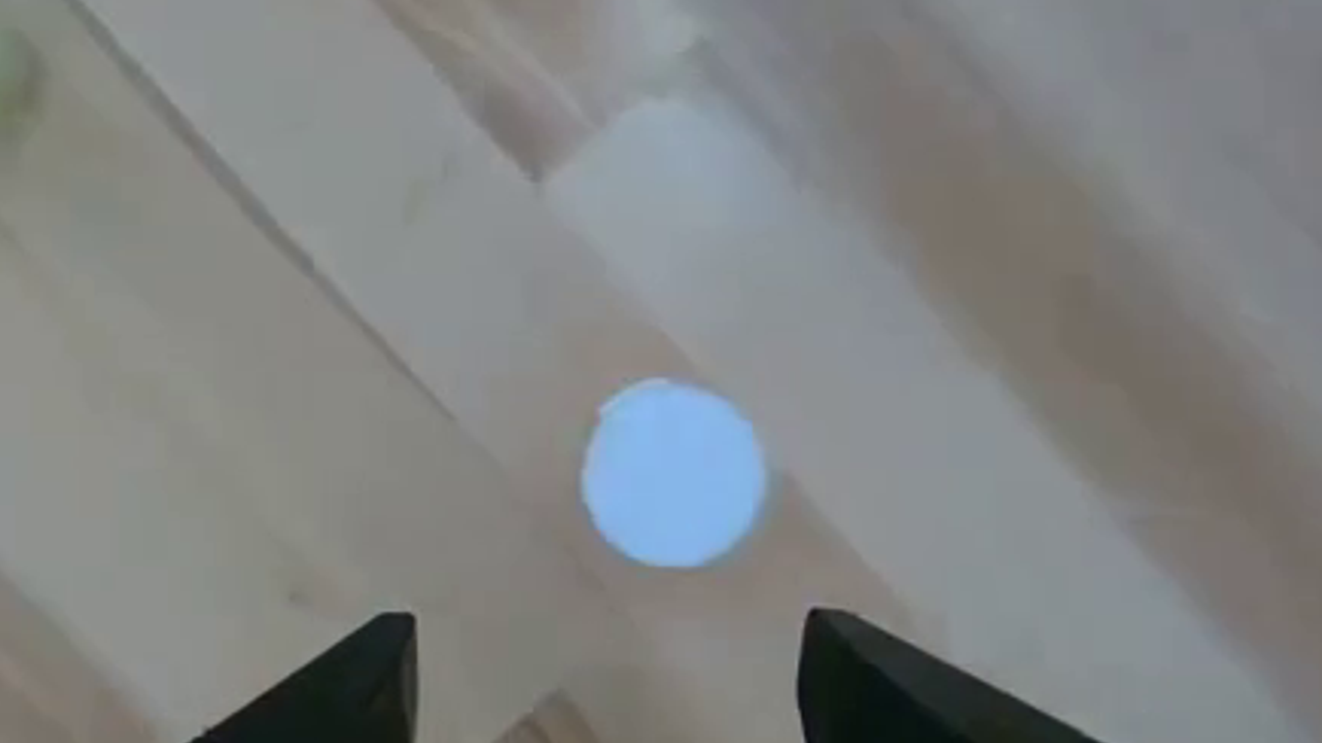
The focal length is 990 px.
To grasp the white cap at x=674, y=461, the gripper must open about 1.0in.
